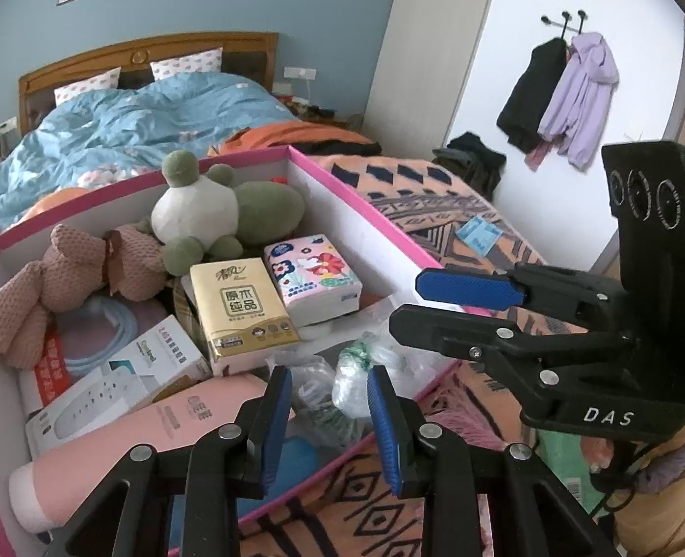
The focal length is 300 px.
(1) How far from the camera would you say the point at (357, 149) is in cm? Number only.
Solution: 72.7
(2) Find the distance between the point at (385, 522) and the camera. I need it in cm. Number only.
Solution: 15.7
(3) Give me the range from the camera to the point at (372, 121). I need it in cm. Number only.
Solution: 222.4
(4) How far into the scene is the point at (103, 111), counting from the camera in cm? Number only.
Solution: 93.4
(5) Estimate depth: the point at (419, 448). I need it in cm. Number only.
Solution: 7.3
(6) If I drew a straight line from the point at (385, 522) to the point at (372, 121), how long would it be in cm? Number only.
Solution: 253.0
